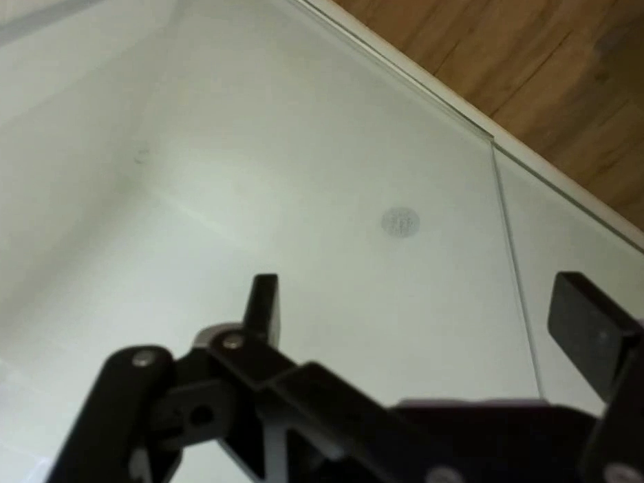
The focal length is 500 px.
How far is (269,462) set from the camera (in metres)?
0.10

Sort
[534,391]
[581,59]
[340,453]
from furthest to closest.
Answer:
[581,59] → [534,391] → [340,453]

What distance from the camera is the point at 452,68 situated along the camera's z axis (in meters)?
1.22

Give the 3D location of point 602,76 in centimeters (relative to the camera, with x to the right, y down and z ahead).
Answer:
(64.2, -37.8, 115.5)

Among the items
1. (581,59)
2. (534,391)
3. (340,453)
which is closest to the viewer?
(340,453)

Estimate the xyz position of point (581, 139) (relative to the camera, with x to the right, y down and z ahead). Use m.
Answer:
(0.641, -0.252, 1.243)

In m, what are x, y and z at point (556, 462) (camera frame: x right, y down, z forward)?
(0.039, 0.036, 0.083)

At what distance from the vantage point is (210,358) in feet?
0.37

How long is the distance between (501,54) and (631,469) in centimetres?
125.7

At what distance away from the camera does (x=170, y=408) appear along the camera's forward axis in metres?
0.11

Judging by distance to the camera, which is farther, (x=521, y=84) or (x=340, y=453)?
(x=521, y=84)

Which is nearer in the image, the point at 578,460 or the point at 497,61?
the point at 578,460

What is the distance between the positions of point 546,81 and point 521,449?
50.20 inches

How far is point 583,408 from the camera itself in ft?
2.27

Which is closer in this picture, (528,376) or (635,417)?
(635,417)

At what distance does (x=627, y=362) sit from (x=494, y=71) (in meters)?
1.22

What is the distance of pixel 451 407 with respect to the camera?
3.88 inches

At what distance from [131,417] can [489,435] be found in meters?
0.06

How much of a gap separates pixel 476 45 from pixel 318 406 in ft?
4.08

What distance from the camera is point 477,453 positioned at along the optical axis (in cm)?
8.5

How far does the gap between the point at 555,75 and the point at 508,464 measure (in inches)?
50.33

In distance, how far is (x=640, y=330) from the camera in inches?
4.88

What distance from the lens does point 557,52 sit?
3.761 feet
